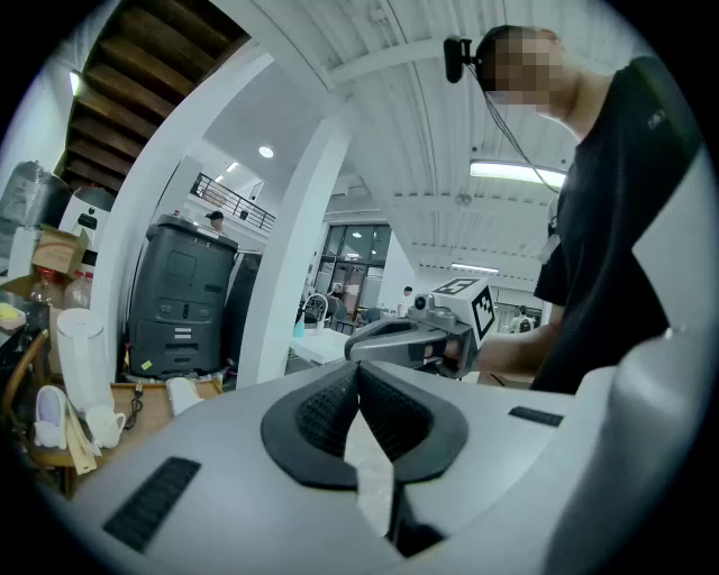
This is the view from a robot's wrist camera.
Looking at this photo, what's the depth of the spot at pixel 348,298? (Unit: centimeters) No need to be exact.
around 646 centimeters
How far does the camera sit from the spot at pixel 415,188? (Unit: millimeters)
around 2320 millimeters
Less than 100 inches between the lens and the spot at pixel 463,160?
yes
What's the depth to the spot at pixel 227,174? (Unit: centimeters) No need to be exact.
around 418 centimeters
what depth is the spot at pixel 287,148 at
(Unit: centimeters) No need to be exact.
around 318 centimeters
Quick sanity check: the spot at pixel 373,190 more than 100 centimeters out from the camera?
yes
